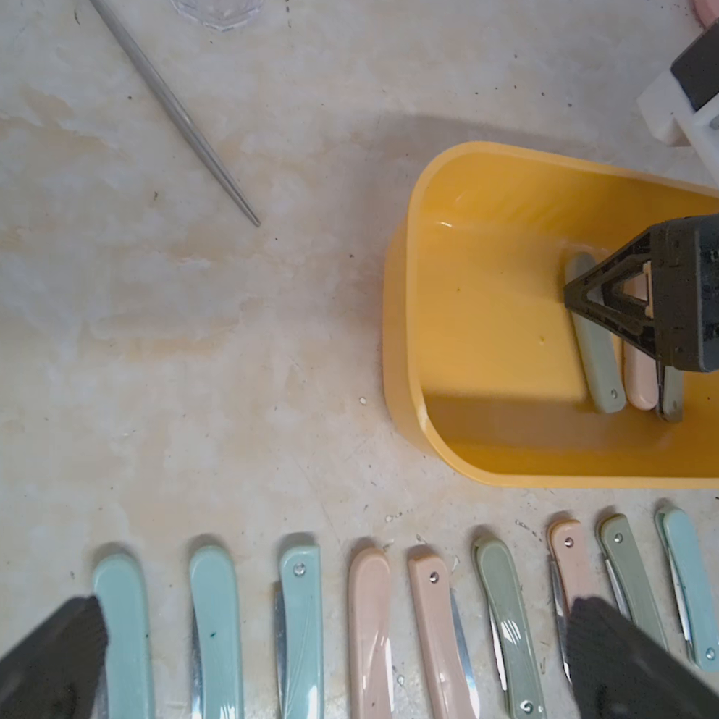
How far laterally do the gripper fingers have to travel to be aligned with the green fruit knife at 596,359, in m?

That's 0.181 metres to the right.

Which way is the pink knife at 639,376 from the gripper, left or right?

Confirmed: right.

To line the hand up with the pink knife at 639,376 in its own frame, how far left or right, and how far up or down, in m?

It's 0.213 metres to the right and 0.083 metres down.

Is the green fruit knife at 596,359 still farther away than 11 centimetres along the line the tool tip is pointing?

yes

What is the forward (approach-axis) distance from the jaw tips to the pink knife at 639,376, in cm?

Roughly 20.6 centimetres ahead of the tips.

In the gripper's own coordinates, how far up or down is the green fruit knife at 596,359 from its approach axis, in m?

It's 0.071 metres down.

